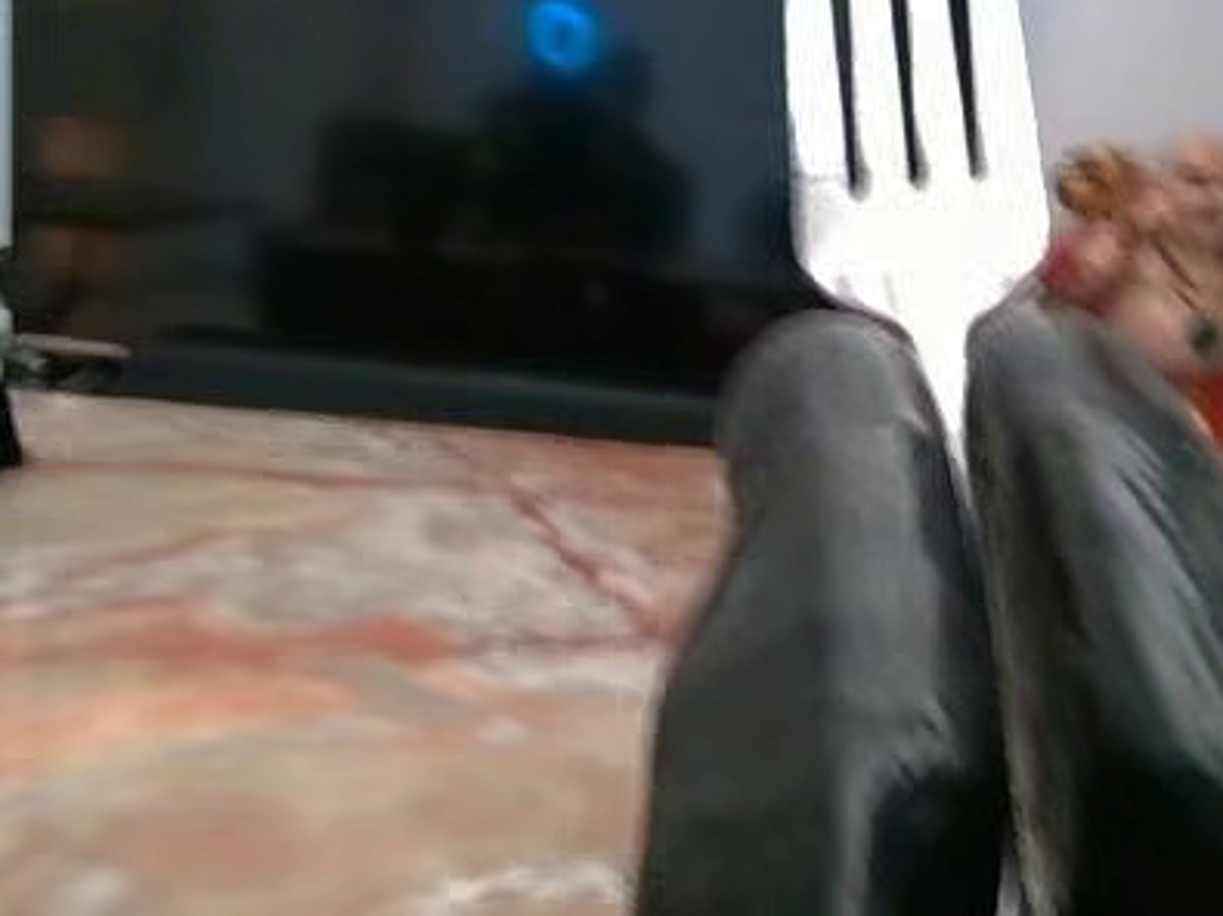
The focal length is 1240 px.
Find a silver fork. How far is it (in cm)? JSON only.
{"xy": [927, 252], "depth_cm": 11.2}
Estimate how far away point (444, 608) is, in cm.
58.7
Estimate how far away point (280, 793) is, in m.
0.419
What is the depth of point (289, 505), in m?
0.717
